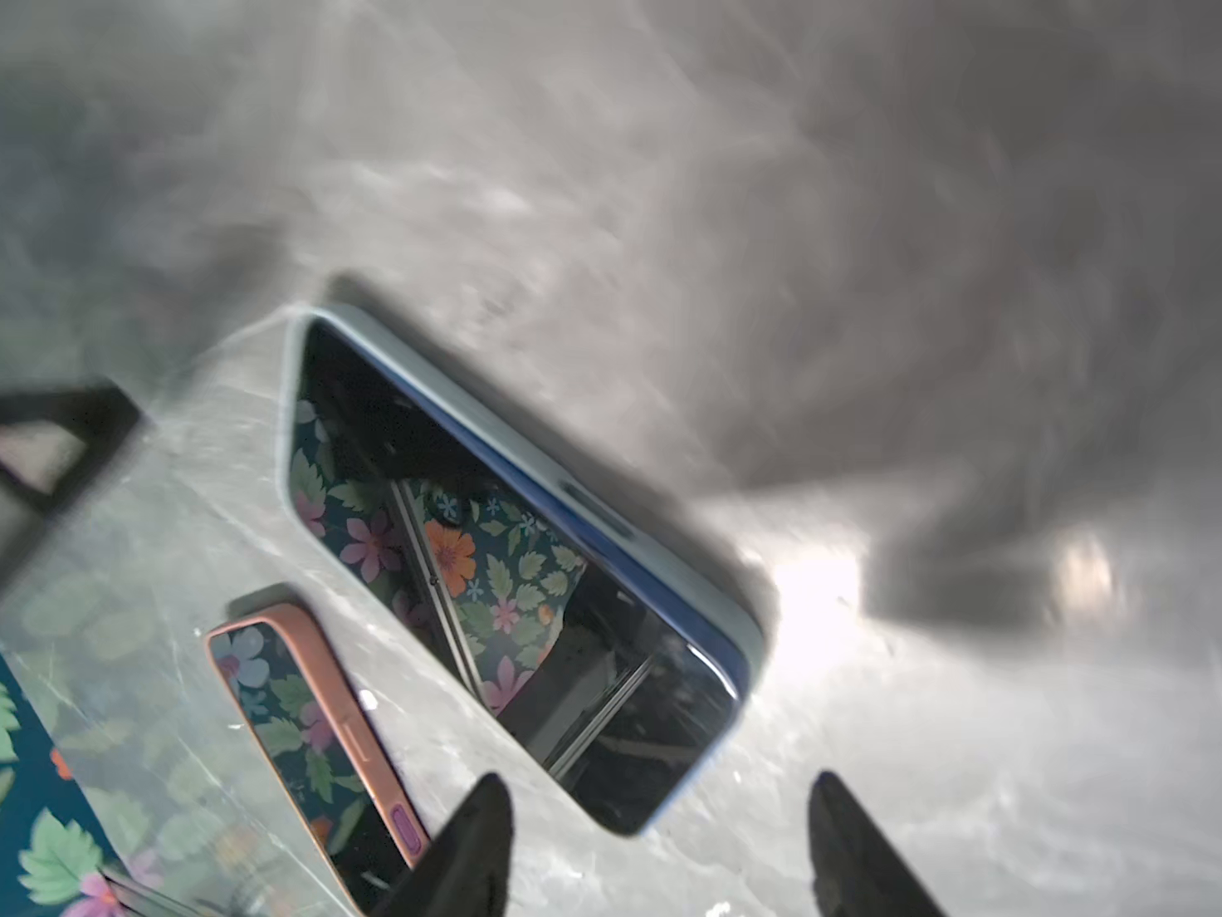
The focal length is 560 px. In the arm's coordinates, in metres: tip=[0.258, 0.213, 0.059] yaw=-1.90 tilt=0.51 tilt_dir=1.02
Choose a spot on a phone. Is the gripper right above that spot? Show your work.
Phone: at (608, 652)
Spot straight below the gripper: (715, 682)
Gap right in the image ≈ -0.028 m
Gap up in the image ≈ -0.002 m
Image right, in the arm's axes = (cos(yaw), sin(yaw)) = (cos(-1.90), sin(-1.90)) = (-0.323, -0.946)
Image up, in the arm's axes = (-sin(yaw), cos(yaw)) = (0.946, -0.323)
Move = gap right × image right + gap up × image up = -0.028 × (-0.323, -0.946) + (-0.002) × (0.946, -0.323) = (0.007, 0.027) m
Goal = tip + move = (0.258, 0.213) + (0.007, 0.027) = (0.265, 0.240) m
Distance to move = √(0.007² + 0.027²) = 0.028 m
Lined up (within 0.02 m)? 0.028 ≥ 0.02, so no
